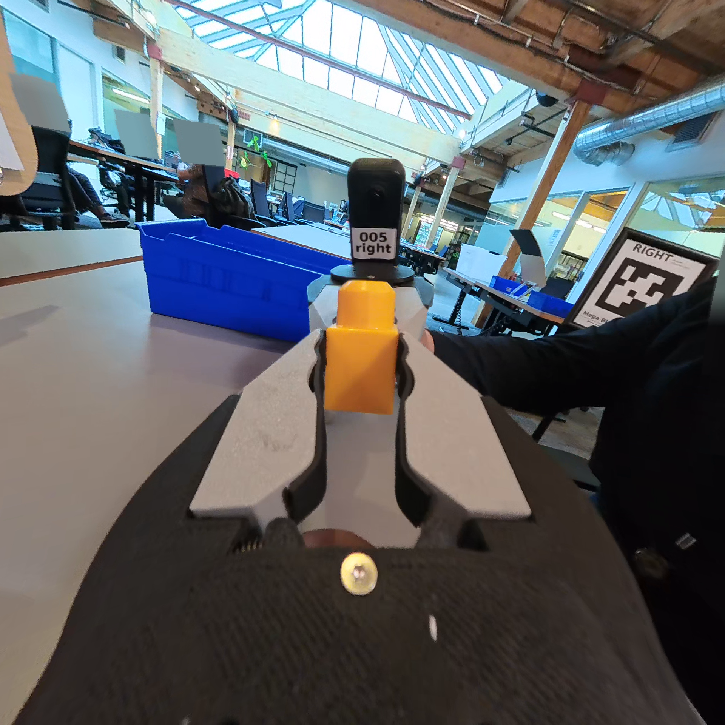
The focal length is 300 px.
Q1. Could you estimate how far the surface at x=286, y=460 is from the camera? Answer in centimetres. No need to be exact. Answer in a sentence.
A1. Measured from the camera, the surface at x=286, y=460 is 7 cm away.

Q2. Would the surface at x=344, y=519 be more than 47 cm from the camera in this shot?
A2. no

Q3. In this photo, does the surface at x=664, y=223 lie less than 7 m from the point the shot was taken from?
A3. yes

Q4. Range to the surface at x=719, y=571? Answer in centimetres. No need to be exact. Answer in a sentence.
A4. Relative to the camera, the surface at x=719, y=571 sits at a depth of 26 cm.

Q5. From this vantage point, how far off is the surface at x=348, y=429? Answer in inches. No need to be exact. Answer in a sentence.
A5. Measured from the camera, the surface at x=348, y=429 is 11 in away.

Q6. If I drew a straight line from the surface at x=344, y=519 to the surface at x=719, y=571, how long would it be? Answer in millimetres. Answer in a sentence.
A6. The segment joining the surface at x=344, y=519 and the surface at x=719, y=571 has a length of 330 mm.

